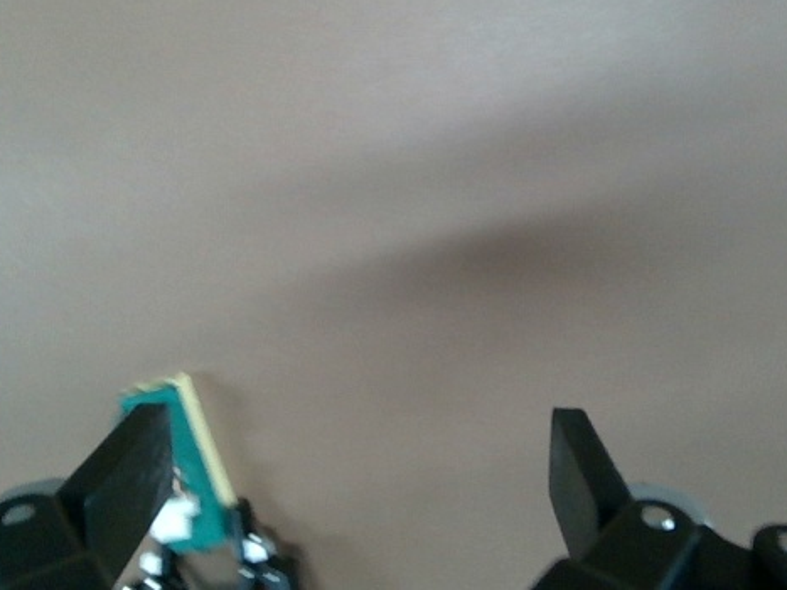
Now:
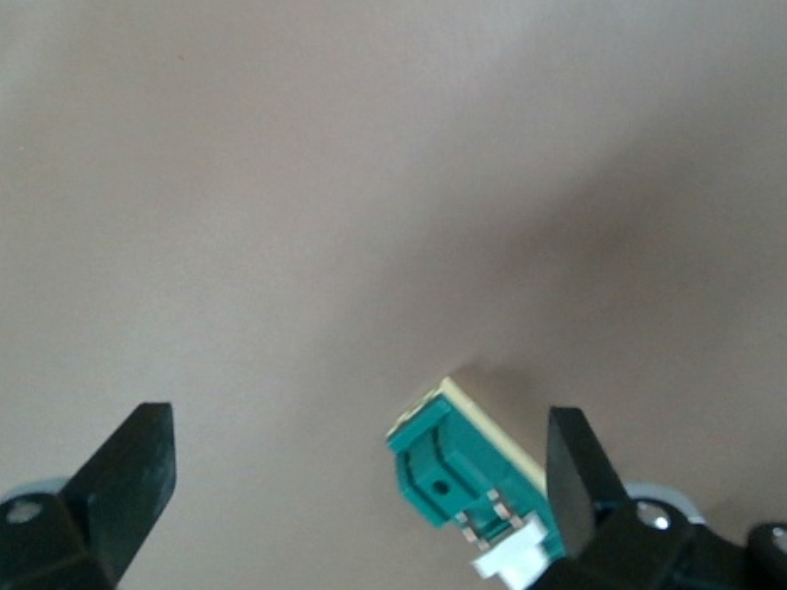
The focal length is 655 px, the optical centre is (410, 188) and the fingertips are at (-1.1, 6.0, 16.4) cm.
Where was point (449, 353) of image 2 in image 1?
[198, 356]
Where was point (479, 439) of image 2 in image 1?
[185, 427]
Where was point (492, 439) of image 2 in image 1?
[196, 430]
